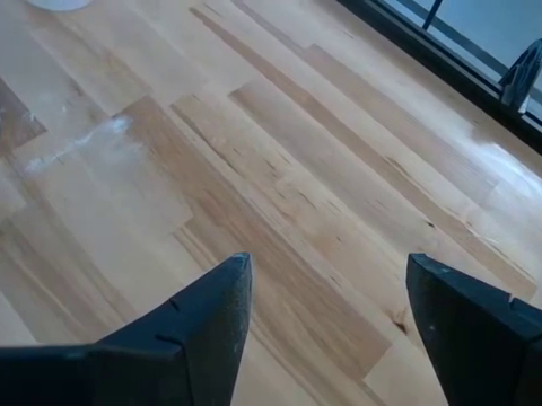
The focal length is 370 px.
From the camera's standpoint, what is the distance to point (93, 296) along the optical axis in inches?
10.08

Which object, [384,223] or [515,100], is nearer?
[384,223]

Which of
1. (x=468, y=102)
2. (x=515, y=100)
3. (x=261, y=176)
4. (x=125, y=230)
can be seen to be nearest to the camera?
(x=125, y=230)

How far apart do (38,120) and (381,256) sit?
0.298 metres

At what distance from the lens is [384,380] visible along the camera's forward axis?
24.3 cm

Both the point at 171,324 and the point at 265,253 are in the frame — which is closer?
the point at 171,324

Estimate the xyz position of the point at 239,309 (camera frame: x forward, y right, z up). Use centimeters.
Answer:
(9.1, -0.7, -2.6)

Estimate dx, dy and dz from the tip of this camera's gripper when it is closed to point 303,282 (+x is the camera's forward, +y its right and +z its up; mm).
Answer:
(160, 5, -40)

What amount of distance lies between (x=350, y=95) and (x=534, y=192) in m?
0.191

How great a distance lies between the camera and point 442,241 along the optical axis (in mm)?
288

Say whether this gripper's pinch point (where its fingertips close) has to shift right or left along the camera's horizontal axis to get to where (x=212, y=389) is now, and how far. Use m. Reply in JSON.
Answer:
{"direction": "left", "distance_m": 0.031}

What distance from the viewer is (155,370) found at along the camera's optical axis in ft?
0.169

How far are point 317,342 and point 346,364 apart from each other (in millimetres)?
24

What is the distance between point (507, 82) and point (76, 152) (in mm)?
401

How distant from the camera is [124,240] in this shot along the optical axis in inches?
10.78

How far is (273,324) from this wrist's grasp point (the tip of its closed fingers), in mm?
162

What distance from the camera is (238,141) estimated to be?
12.46 inches

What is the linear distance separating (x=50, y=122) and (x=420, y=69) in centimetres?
34.8

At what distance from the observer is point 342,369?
24.4cm

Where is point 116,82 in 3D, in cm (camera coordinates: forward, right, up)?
(33.5, -13.6, 10.7)

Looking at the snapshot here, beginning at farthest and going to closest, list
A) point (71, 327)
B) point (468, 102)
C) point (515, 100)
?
point (468, 102), point (515, 100), point (71, 327)

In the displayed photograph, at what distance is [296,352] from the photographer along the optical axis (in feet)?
0.812

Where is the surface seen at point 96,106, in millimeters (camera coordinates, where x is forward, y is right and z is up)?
(322, -148, 82)

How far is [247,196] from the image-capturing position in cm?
29.5

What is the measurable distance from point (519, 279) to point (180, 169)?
0.945 ft

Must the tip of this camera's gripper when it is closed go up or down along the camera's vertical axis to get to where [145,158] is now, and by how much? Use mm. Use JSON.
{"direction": "up", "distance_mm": 55}

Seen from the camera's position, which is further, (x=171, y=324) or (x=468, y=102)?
(x=468, y=102)
